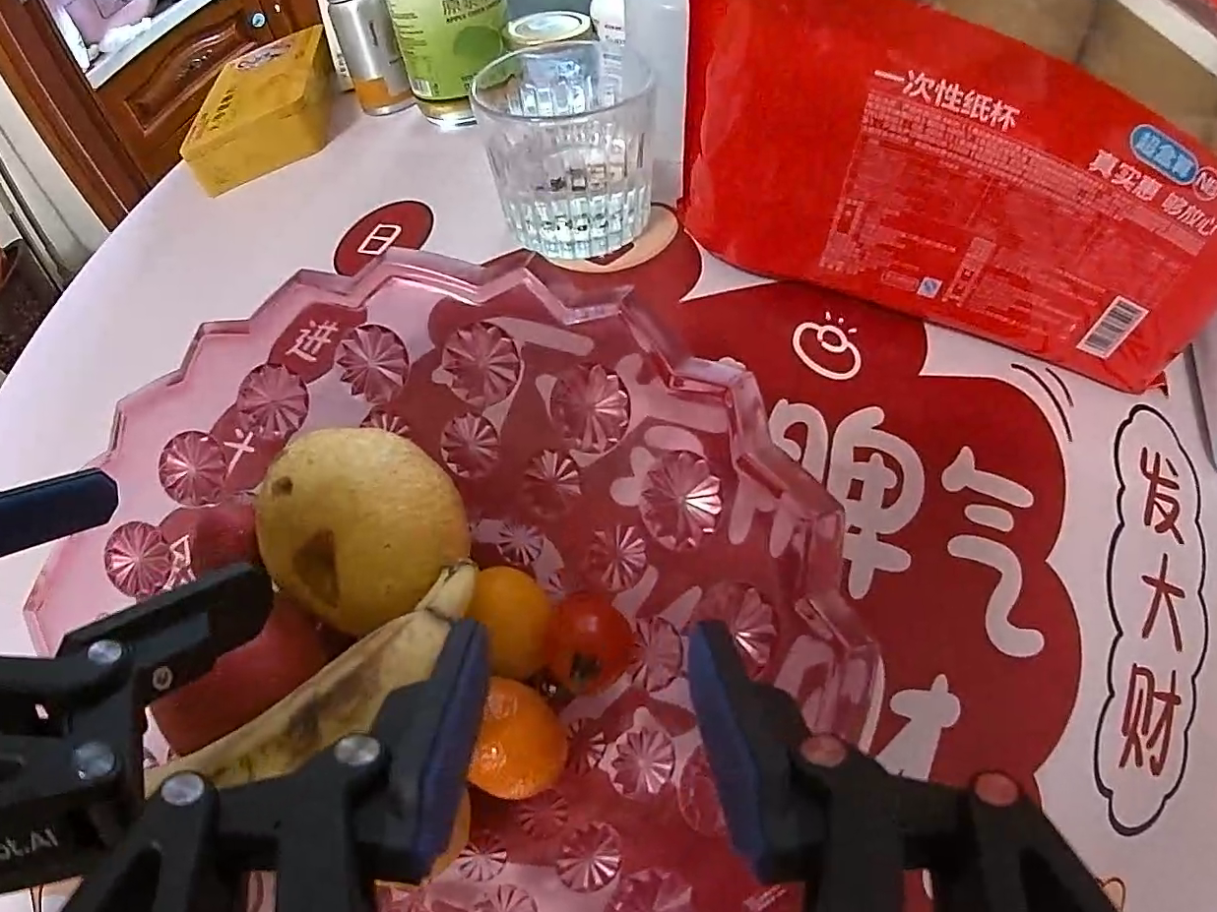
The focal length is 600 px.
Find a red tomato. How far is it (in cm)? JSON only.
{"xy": [587, 635], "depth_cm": 16.8}
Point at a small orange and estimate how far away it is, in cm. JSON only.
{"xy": [522, 746], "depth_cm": 15.7}
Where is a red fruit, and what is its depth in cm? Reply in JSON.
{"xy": [248, 679], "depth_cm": 14.3}
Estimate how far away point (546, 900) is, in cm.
14.9
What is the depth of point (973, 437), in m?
0.23
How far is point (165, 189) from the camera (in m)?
0.37
